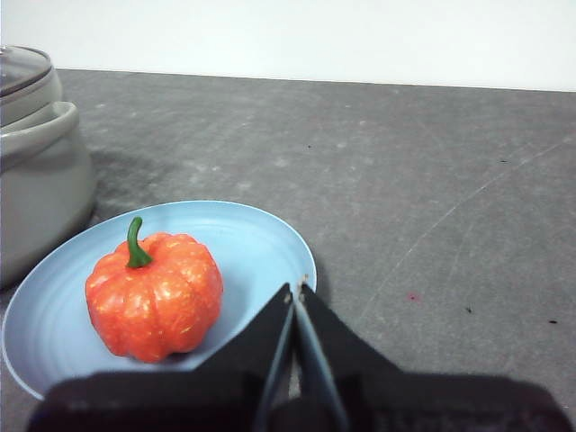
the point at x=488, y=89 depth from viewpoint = 67.3 cm
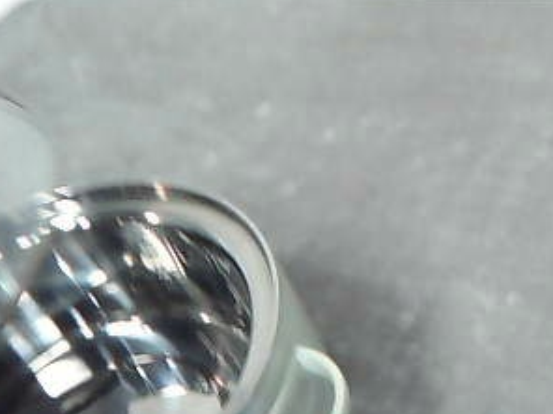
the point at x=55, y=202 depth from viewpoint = 47.7 cm
